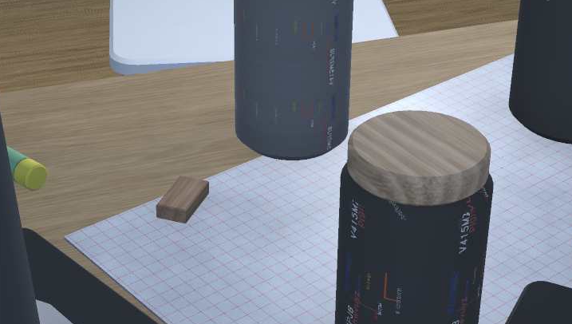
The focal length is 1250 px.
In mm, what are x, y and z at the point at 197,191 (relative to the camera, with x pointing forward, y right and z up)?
(725, -52, -17)

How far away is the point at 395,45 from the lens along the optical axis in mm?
925

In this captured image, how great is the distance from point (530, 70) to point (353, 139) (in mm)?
257

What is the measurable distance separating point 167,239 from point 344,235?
6.07 inches

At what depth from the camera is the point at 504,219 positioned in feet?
2.366

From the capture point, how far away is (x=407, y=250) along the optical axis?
21.81 inches

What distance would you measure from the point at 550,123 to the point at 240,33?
0.206m

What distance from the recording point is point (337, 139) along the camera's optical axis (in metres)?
0.777

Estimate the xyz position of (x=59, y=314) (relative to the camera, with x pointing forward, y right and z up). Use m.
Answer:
(0.400, -0.073, -0.049)

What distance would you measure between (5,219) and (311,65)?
43.8 cm

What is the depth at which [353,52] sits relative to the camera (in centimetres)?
91.5

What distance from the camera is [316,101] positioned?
0.752 m

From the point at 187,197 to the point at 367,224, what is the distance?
18.7 cm

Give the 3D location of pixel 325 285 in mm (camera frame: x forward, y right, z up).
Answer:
(665, 21, -66)

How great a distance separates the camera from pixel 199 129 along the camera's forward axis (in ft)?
2.666

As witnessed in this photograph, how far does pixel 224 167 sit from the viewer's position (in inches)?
30.39

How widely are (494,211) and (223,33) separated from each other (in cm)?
120.6

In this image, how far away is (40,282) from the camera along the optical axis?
653mm
